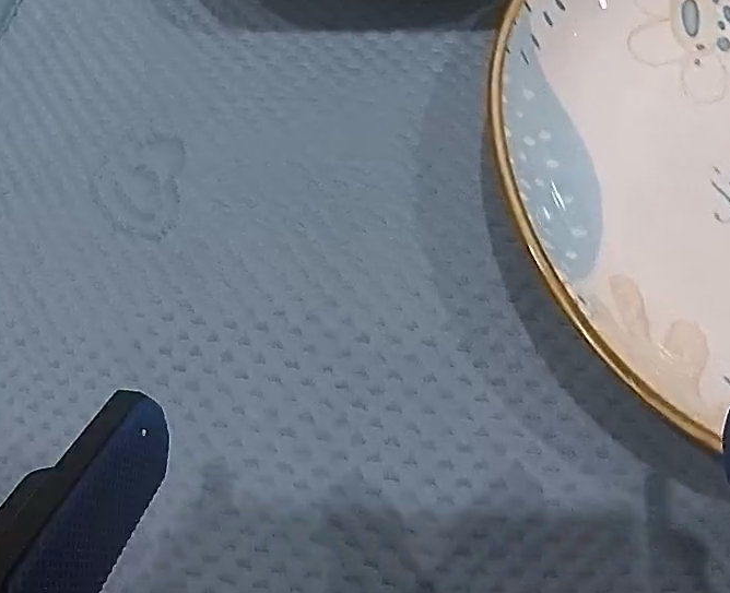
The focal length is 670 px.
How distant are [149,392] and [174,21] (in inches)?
4.89

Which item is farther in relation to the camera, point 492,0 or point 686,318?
point 492,0

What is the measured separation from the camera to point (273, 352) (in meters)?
0.17

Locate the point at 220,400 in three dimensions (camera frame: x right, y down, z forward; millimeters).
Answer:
(-36, 26, 165)

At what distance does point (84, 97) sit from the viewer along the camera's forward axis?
199 mm

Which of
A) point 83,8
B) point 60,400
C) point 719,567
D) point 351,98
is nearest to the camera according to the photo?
point 719,567

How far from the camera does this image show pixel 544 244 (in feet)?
0.47

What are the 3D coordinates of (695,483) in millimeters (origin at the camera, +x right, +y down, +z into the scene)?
(81, 50, 150)

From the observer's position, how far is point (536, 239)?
14.2 cm

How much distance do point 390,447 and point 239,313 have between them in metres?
0.05

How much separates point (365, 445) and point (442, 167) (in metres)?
0.08

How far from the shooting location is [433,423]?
0.16 metres

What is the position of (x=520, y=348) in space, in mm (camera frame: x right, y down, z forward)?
(39, 14, 165)

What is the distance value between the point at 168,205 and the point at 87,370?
0.169ft

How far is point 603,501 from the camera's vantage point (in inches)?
5.93

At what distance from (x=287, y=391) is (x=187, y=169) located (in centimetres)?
7.1

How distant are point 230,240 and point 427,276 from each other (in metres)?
0.05

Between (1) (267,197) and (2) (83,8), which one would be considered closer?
(1) (267,197)

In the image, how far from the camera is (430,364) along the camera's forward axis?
0.17 metres

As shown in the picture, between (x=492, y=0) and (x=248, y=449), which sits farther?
(x=492, y=0)

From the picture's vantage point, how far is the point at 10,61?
8.12 inches

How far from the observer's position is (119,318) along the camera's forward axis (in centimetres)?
17.3

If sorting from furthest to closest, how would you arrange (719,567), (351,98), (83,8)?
(83,8)
(351,98)
(719,567)
